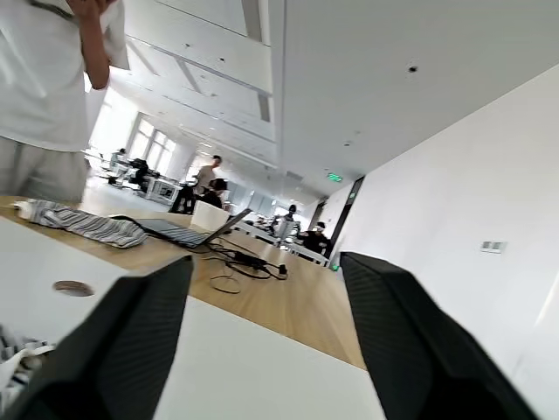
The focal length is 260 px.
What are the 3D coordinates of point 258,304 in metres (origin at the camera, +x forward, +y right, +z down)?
(0.546, -0.038, 0.156)

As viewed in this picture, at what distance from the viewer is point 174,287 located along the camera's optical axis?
8.7 centimetres

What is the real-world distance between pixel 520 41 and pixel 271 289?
6.297 ft

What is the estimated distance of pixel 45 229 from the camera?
0.483 metres

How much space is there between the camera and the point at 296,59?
2215mm

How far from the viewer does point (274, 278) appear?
0.825 meters

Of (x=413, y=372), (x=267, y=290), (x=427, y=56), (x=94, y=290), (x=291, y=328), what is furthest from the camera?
(x=427, y=56)

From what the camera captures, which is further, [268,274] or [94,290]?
[268,274]

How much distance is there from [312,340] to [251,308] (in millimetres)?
127

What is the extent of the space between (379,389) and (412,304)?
1.13 inches

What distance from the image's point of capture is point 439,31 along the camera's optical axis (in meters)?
1.542

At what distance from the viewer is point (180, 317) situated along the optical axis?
0.091m

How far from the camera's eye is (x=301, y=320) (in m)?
0.546

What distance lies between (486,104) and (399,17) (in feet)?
2.868

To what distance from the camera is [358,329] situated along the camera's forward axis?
3.34 inches

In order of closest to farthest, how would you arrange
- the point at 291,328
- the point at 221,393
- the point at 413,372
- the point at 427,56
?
the point at 413,372 < the point at 221,393 < the point at 291,328 < the point at 427,56

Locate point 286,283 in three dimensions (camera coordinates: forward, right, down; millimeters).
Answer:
(820, 27, 170)

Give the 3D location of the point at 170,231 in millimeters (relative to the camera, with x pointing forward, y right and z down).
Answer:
(879, -353, 8)

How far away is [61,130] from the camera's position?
31.53 inches

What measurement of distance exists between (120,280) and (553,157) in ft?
5.567

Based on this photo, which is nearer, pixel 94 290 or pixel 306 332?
pixel 94 290

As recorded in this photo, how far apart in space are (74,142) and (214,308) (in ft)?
2.606

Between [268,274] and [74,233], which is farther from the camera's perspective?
[268,274]
